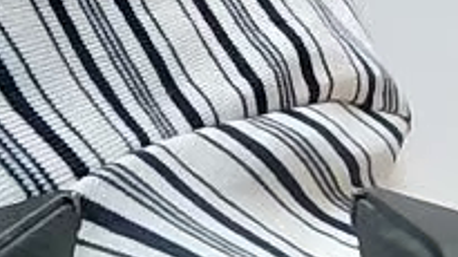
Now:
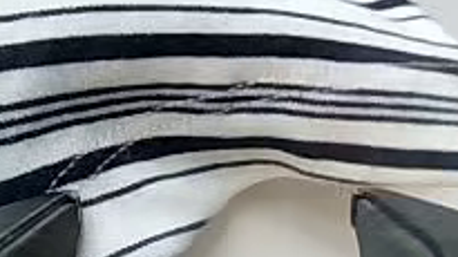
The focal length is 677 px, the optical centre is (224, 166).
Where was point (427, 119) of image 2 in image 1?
out of view
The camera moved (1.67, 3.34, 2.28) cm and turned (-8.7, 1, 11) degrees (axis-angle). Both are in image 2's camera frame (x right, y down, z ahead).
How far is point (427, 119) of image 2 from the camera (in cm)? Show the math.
Match in image 1: out of view, so can't triangulate
Depth ≈ 14.9 cm
